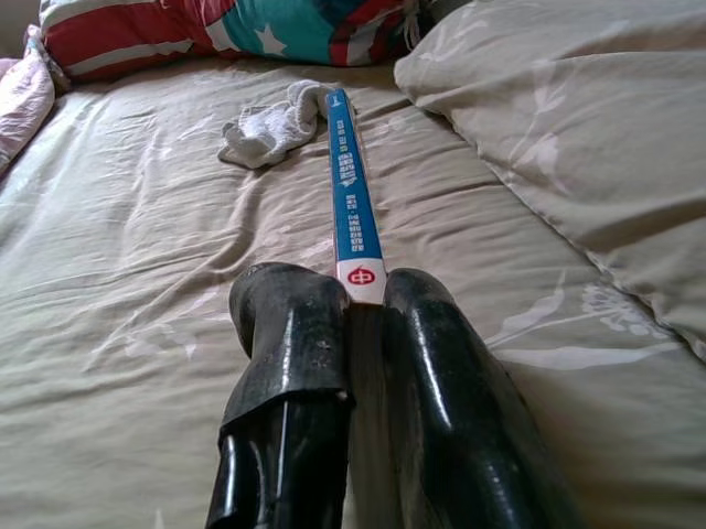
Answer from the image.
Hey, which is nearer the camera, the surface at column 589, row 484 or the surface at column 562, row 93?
the surface at column 589, row 484

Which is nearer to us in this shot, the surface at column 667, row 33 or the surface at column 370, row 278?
the surface at column 370, row 278

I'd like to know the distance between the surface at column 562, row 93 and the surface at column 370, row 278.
roughly 299 millimeters

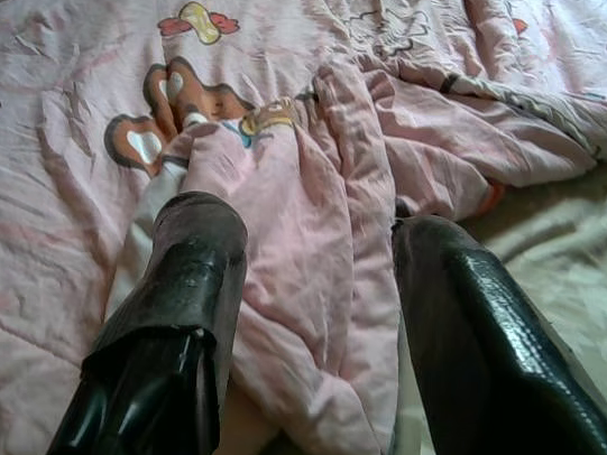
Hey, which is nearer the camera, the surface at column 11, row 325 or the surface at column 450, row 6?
the surface at column 11, row 325

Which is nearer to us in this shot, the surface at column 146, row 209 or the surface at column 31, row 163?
the surface at column 146, row 209

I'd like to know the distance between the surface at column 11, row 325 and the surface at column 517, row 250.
roughly 416 millimeters

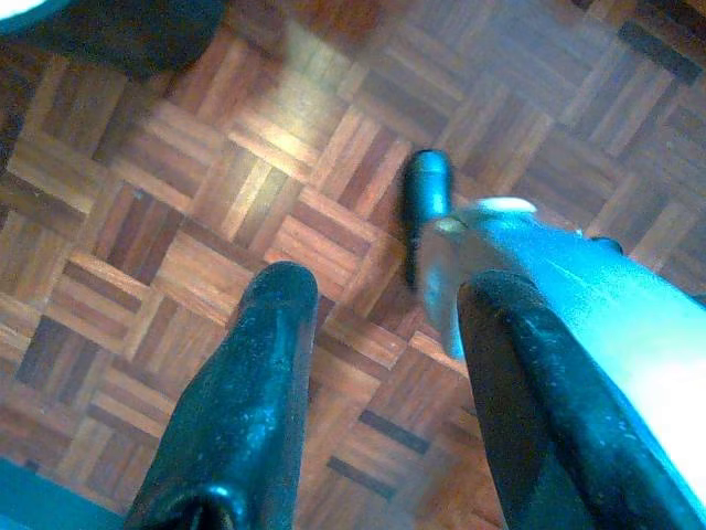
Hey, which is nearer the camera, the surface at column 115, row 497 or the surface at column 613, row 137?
the surface at column 613, row 137

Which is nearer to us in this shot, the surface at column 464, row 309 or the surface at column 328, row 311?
the surface at column 464, row 309

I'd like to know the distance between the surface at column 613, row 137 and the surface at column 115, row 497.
roughly 942 millimeters

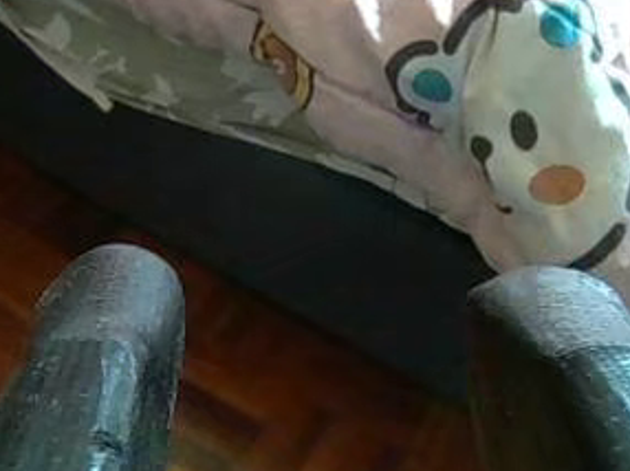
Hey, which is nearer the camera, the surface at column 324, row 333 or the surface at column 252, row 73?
the surface at column 252, row 73

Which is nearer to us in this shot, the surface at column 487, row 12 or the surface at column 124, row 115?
the surface at column 487, row 12

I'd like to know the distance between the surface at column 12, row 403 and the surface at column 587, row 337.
roughly 48 millimeters

